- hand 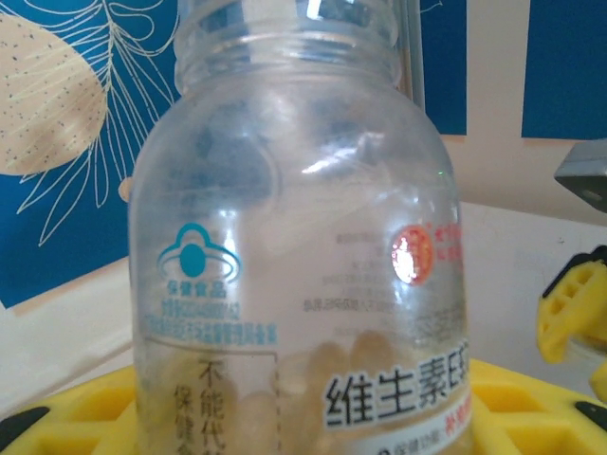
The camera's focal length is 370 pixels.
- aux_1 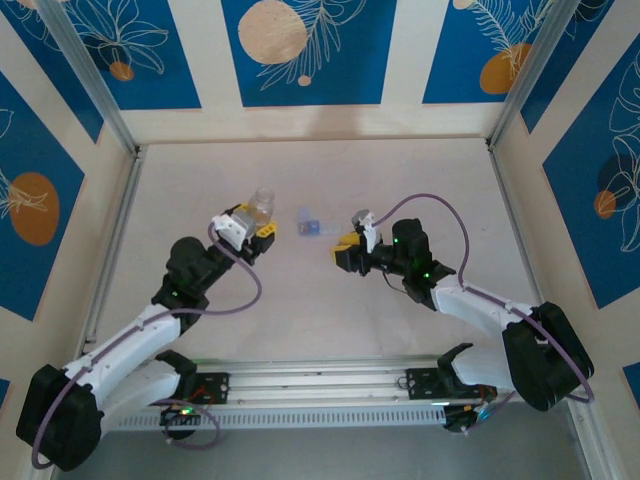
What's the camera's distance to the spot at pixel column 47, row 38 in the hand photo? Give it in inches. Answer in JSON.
{"result_in": 16.9}

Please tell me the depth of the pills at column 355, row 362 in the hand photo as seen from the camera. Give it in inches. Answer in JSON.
{"result_in": 2.0}

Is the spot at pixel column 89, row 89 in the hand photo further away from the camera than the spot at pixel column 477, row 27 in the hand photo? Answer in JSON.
{"result": false}

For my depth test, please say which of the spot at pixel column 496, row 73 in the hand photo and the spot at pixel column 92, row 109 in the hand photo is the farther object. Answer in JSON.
{"result": "spot at pixel column 496, row 73 in the hand photo"}

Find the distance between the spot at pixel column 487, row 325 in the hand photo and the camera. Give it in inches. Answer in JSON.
{"result_in": 18.1}

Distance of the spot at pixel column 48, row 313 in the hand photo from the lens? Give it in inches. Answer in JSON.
{"result_in": 19.0}

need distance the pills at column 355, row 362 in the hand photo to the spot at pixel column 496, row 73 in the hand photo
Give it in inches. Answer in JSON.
{"result_in": 31.8}

